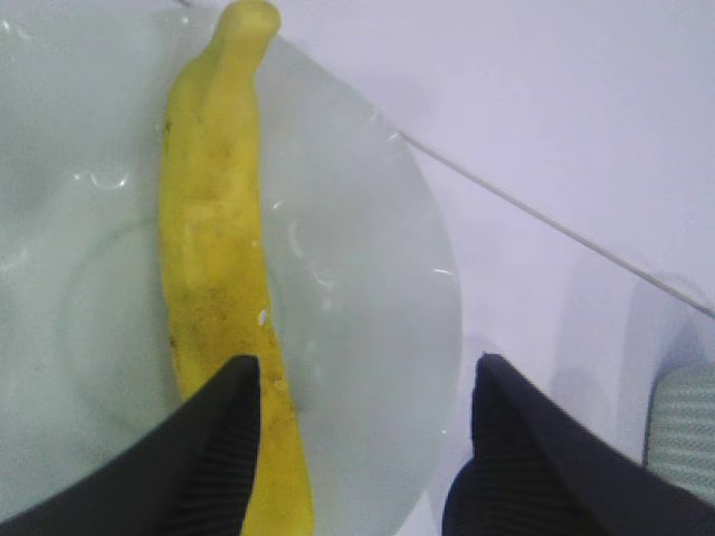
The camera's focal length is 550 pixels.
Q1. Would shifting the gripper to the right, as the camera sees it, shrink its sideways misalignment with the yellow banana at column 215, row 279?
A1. No

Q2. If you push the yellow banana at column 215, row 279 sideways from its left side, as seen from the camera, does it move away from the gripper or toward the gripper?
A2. Toward the gripper

